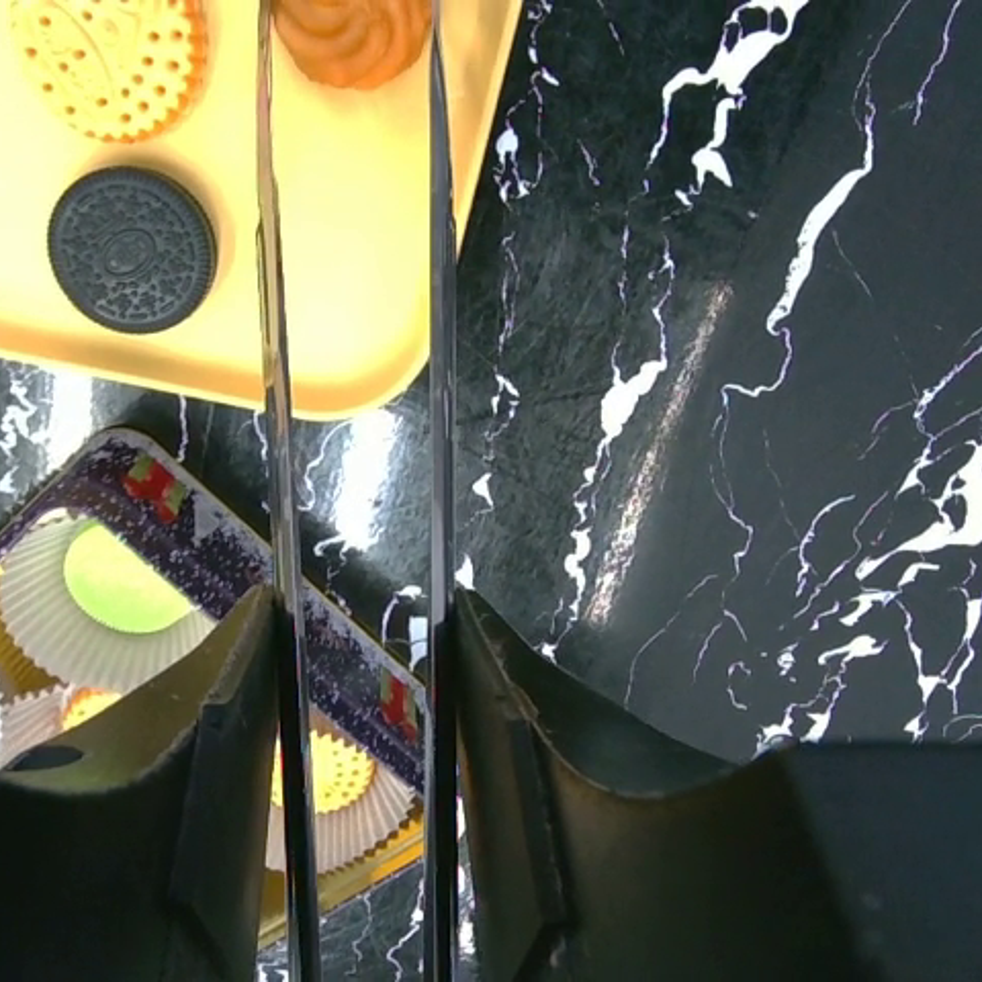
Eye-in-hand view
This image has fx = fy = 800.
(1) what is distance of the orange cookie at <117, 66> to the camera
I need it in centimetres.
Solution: Around 20.1 cm
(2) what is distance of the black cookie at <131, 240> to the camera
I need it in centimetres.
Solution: Around 21.9 cm
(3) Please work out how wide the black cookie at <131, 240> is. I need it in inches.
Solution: Around 1.8 in
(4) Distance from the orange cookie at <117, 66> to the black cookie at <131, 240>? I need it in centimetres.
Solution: Around 4.3 cm
